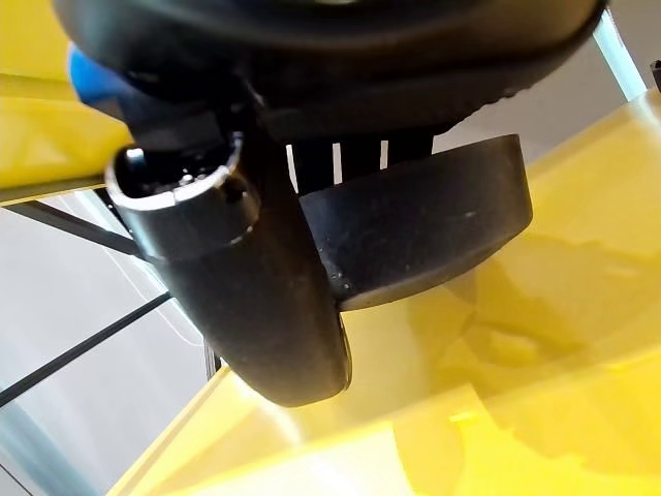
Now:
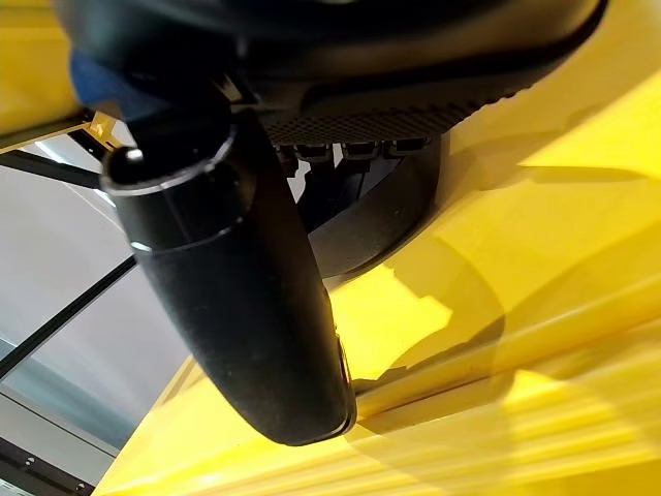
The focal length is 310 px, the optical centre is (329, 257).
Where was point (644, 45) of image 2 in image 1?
out of view
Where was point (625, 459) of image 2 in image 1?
out of view
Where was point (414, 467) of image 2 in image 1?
out of view
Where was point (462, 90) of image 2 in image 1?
on the gripper
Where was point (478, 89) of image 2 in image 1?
on the gripper
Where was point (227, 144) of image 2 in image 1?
on the gripper
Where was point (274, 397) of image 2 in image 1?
on the gripper
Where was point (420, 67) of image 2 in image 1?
on the gripper
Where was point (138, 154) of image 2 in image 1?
on the gripper
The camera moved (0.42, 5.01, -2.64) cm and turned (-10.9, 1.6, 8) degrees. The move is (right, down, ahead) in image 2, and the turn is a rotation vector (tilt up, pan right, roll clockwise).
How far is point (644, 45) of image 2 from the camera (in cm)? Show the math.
Match in image 1: out of view, so can't triangulate
Depth by eye ≈ 12.4 cm
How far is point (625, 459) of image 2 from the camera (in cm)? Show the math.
Match in image 1: out of view, so can't triangulate
Depth by eye ≈ 6.4 cm
